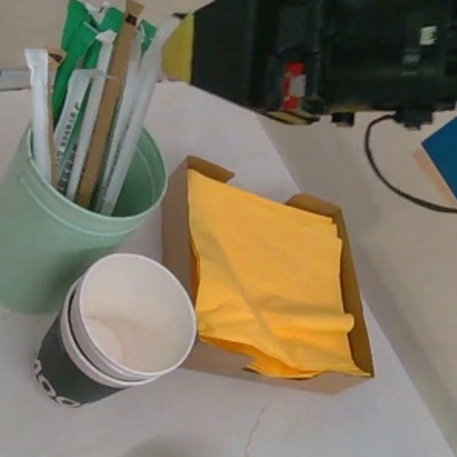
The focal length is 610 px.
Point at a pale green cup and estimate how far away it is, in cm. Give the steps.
Location: (36, 242)
Edges: (12, 159), (108, 252)
Apparent span = √((108 − 12)² + (252 − 159)²) = 134 px
Physical span ≈ 9.1 cm
Depth = focal length × physical span ÷ apparent span = 610 × 9.1 ÷ 134 = 41.4 cm
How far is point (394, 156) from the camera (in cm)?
73.7
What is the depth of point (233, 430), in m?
0.560
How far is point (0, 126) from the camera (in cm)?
58.3
